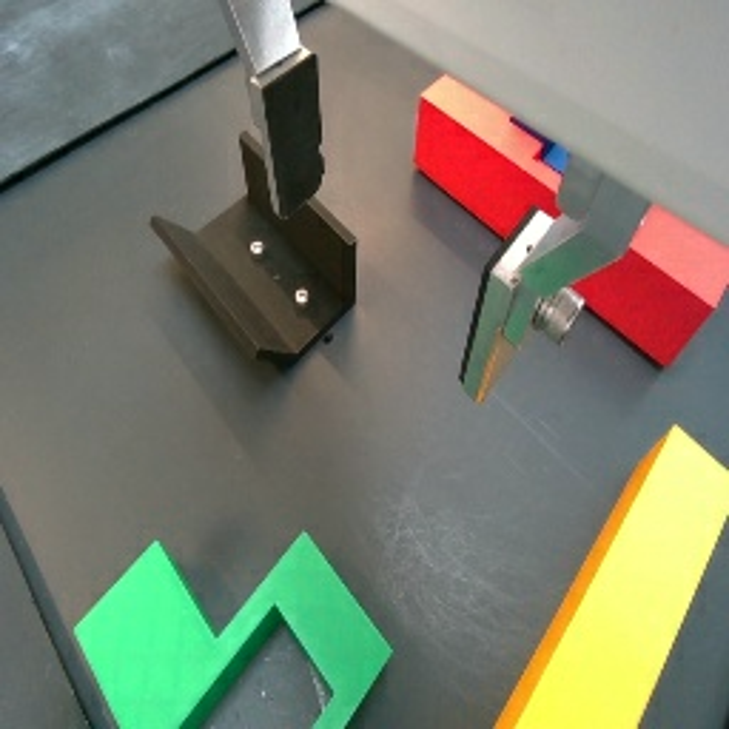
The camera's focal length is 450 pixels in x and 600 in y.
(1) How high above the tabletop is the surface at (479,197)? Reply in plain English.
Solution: Its height is 1.7 centimeters.
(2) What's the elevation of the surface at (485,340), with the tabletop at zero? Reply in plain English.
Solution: Its height is 15.2 centimeters.
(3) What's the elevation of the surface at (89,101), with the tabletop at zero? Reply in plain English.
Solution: Its height is 1.7 centimeters.
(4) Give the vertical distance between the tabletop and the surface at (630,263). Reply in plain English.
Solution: Its height is 4.6 centimeters.
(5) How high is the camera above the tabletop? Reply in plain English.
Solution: The camera is at 25.3 centimeters.
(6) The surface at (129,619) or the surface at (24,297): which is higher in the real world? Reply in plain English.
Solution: The surface at (129,619) is higher.
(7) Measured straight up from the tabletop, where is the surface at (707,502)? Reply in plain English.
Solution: It's 3.6 centimeters up.
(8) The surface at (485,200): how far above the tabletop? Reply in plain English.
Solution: It's 1.7 centimeters up.
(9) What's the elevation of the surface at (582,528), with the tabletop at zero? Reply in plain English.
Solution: It's 0.0 centimeters up.
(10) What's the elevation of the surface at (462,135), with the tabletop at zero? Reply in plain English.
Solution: Its height is 4.7 centimeters.
